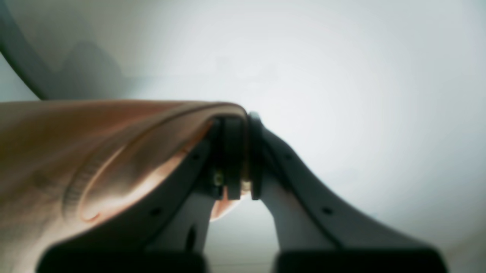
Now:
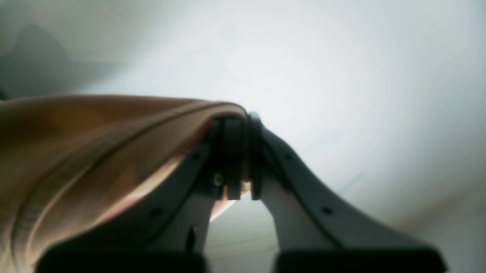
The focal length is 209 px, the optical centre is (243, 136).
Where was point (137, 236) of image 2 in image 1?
on the gripper
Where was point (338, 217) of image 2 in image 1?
on the gripper
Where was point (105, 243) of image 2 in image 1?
on the gripper
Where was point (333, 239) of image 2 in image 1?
on the gripper
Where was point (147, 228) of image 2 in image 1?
on the gripper
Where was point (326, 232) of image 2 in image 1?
on the gripper
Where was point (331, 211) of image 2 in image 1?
on the gripper
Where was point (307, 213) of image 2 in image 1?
on the gripper
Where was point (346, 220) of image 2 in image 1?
on the gripper
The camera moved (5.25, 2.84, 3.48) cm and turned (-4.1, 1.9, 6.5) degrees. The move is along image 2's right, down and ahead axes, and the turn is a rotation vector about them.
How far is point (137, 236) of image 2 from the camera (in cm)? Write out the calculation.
In image 1: it moves with the camera, so can't triangulate
Estimated depth ~ 5.0 cm
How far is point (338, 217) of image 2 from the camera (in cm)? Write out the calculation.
In image 1: it moves with the camera, so can't triangulate
Estimated depth ~ 5.6 cm
